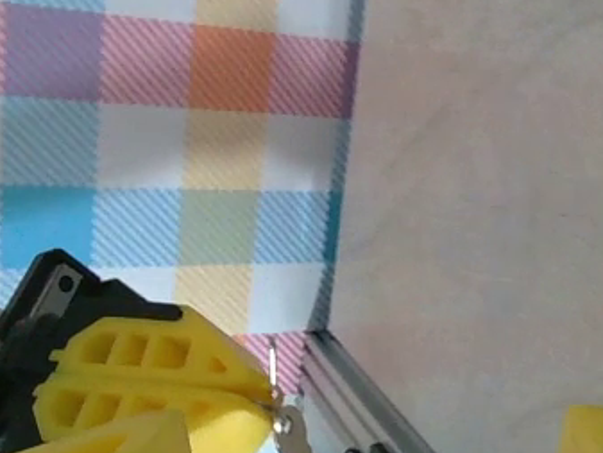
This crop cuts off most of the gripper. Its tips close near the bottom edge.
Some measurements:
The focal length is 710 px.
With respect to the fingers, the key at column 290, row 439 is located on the left.
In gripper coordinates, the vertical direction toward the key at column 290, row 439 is down.
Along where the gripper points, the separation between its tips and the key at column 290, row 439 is 2.8 in.
